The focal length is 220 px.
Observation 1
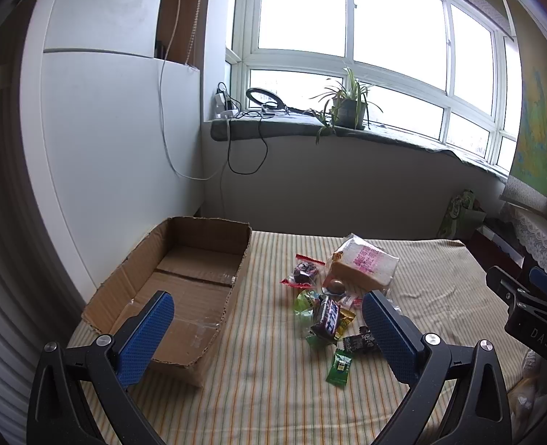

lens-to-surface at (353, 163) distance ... 765 mm
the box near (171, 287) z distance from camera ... 317 mm
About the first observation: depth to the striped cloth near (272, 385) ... 202 mm
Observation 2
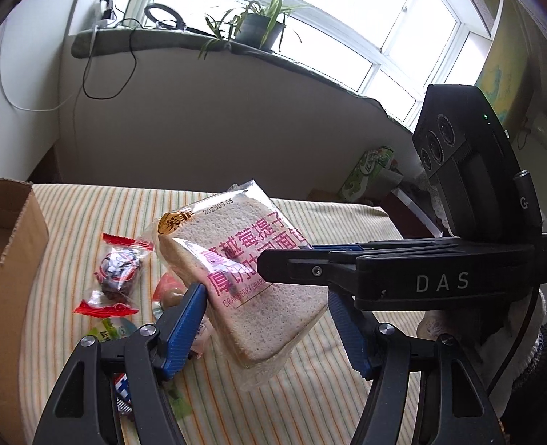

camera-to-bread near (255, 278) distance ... 124 mm
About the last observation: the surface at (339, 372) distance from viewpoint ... 176 mm
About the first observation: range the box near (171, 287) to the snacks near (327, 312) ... 237 mm
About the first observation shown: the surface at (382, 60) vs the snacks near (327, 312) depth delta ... 876 mm
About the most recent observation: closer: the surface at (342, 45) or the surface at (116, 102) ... the surface at (116, 102)
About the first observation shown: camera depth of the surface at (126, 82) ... 298 mm
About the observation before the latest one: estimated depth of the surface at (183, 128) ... 597 mm
